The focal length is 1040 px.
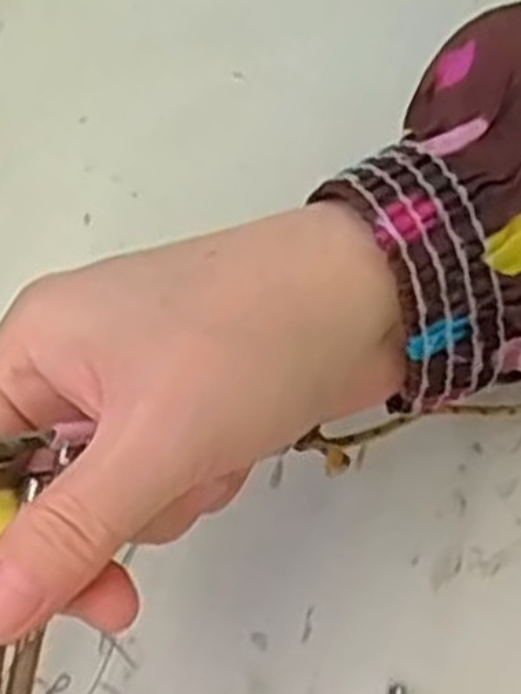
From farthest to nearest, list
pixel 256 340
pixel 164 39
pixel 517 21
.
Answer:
pixel 164 39
pixel 517 21
pixel 256 340

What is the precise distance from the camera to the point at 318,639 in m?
0.286

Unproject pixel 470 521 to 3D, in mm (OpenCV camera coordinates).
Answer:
(60, 49, 296)

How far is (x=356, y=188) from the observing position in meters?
0.227

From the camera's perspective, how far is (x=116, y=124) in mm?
367

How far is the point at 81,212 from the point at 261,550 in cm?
13.0

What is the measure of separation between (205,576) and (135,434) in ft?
0.302

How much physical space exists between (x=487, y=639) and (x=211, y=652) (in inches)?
2.93

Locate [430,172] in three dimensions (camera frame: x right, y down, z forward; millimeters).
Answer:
(38, -39, 227)

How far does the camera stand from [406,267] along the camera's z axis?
0.221m

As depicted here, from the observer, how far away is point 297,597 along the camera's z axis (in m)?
0.291

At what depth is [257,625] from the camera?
0.288 meters

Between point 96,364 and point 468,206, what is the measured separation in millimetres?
88

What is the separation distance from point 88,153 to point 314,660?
18.4 cm

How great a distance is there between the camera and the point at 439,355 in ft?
0.776

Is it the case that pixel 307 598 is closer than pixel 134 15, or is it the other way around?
pixel 307 598

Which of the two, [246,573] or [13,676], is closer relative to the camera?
[13,676]

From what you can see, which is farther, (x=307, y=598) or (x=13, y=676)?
(x=307, y=598)

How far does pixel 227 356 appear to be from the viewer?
21.5cm

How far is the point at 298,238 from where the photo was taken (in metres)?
0.224

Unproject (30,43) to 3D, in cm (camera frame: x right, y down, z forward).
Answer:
(-8.6, -11.4, 38.6)

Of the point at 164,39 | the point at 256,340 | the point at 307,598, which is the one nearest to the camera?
the point at 256,340

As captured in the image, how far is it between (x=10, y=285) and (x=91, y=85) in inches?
3.36
